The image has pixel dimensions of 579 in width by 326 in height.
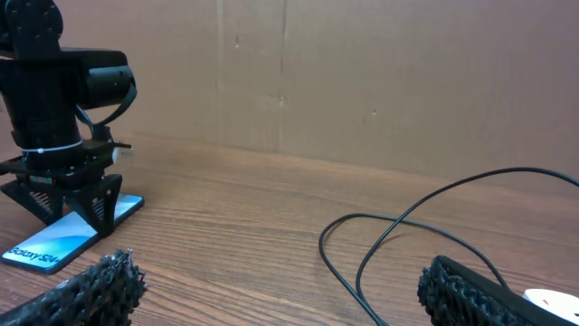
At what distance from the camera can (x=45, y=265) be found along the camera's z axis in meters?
0.32

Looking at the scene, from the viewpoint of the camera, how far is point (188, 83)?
65.3cm

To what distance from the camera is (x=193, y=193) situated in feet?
1.60

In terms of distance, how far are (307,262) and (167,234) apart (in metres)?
0.19

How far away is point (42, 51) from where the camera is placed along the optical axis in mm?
291

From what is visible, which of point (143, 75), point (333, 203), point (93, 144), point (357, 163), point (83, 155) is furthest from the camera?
point (143, 75)

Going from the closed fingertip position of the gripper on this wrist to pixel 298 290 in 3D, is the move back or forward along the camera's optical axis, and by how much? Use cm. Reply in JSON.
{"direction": "forward", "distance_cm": 22.4}

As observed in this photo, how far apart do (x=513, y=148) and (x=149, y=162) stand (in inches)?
27.44

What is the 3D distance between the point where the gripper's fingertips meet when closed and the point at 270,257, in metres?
0.28

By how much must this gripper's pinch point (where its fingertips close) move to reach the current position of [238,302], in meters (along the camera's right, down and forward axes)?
(-0.049, 0.110, 0.205)

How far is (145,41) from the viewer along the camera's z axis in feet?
2.11

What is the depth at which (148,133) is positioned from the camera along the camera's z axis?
726mm

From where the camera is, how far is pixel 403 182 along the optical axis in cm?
56.2

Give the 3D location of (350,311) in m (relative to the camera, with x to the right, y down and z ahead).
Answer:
(0.065, 0.152, 0.297)

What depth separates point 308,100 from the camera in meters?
0.60

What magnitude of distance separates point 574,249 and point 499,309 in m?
0.49

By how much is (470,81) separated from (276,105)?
36.5cm

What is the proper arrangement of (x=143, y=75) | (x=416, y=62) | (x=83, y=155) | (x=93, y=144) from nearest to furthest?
(x=83, y=155) < (x=93, y=144) < (x=416, y=62) < (x=143, y=75)

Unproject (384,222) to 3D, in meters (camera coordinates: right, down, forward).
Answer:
(0.146, 0.091, 0.440)

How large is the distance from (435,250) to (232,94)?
1.574ft

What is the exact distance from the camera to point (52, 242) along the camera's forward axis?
357mm

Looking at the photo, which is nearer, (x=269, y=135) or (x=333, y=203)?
(x=333, y=203)

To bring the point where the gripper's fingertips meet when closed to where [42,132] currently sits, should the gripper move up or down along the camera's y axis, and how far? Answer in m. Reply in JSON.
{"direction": "up", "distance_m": 0.066}

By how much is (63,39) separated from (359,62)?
690mm

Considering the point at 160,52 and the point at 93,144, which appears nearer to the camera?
the point at 93,144

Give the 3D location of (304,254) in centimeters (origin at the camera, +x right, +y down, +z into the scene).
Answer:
(2.2, 11.7, 36.9)

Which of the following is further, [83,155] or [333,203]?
[333,203]
